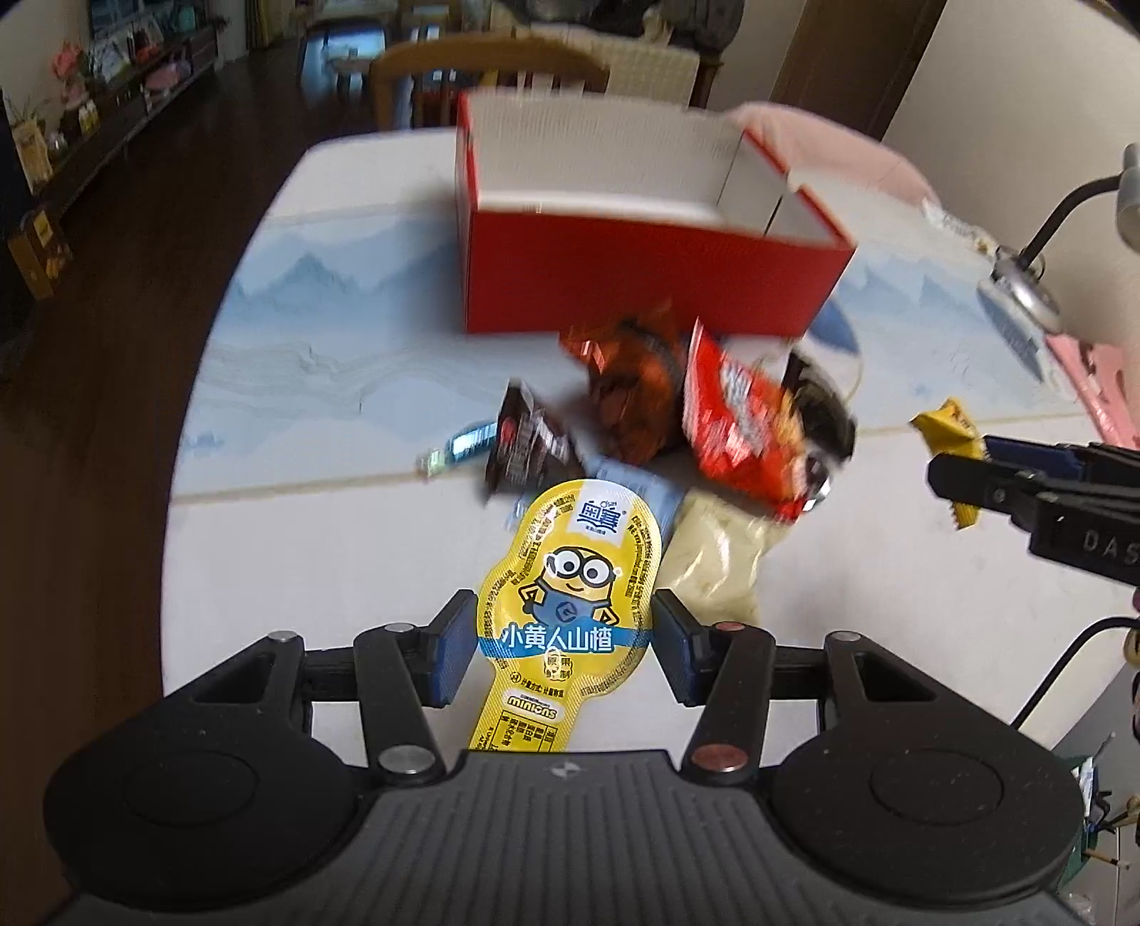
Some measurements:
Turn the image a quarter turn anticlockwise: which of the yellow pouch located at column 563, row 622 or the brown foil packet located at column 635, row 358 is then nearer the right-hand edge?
The yellow pouch.
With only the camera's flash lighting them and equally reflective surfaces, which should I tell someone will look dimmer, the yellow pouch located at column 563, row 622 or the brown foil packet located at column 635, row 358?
The brown foil packet.
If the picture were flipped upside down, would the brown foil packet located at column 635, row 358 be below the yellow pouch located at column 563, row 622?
Yes.
